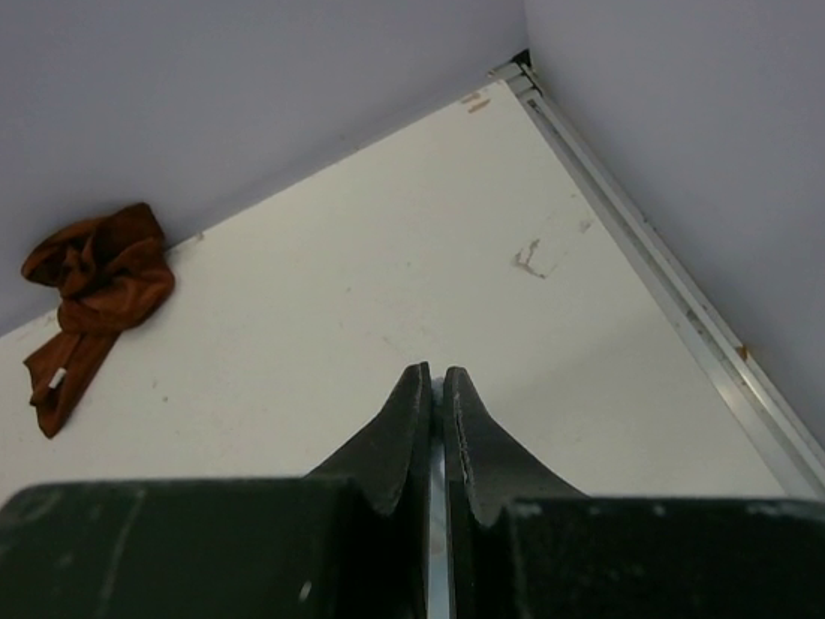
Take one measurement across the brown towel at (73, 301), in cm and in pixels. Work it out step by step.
Real span ≈ 13.8 cm
Edge pixels: (25, 262), (116, 336)
Span in the image = √((116 − 25)² + (336 − 262)²) = 117 px
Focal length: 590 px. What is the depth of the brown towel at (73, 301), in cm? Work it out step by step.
Depth = focal length × real span / span in the image = 590 × 13.8 / 117 = 69.6 cm
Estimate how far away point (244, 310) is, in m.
0.702
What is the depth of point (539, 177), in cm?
67.7
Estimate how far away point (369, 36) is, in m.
0.667
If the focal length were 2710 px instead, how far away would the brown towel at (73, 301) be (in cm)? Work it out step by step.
Depth = focal length × real span / span in the image = 2710 × 13.8 / 117 = 319.6 cm
